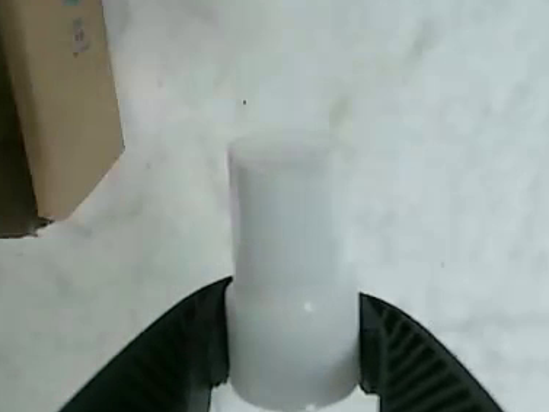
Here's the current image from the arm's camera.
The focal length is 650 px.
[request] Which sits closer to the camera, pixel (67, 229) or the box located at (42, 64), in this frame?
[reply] It looks like the box located at (42, 64) is nearer.
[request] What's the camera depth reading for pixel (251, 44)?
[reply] It's about 18.6 cm away.
